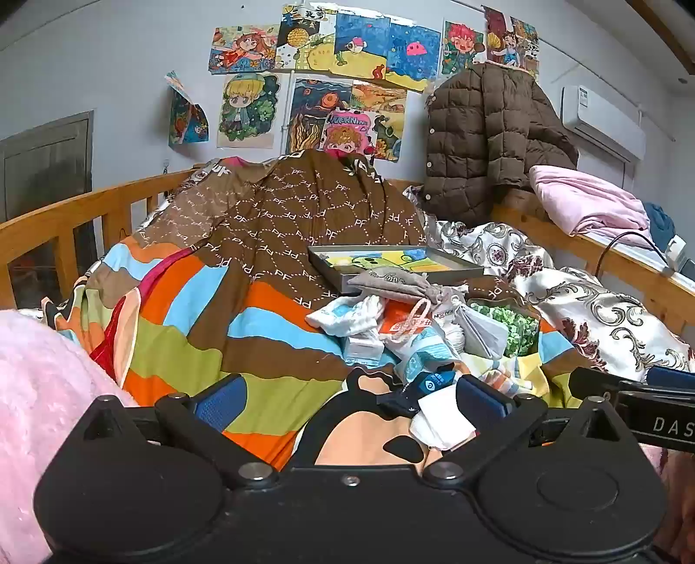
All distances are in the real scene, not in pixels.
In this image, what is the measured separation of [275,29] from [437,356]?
5.170ft

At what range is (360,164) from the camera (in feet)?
3.501

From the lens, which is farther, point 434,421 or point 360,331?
point 360,331

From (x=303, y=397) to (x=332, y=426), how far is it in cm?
5.3

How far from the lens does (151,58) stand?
1025 millimetres

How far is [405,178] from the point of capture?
150.5 centimetres

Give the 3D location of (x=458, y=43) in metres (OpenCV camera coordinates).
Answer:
(0.542, -1.320, 1.214)

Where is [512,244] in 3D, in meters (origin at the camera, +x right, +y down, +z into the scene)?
(0.469, -0.165, 0.866)

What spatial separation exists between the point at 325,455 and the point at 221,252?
0.441 metres

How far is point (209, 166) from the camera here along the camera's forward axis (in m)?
1.180

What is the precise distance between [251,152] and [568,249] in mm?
1331

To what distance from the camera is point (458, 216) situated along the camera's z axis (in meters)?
1.133

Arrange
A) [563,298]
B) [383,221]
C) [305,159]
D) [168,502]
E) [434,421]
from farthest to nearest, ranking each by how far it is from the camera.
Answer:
[305,159] > [383,221] > [563,298] > [434,421] > [168,502]

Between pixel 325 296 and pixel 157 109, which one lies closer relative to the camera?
pixel 325 296

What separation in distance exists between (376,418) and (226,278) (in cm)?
33.7

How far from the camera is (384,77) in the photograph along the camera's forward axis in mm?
1268

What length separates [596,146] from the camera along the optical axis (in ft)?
5.131

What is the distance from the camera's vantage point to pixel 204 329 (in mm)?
396

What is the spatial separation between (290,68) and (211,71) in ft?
1.243

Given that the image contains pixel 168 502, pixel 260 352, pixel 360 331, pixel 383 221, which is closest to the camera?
pixel 168 502

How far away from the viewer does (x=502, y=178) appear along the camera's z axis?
0.907m

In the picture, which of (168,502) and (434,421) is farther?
(434,421)

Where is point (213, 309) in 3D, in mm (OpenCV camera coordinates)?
(-201, 13, 441)
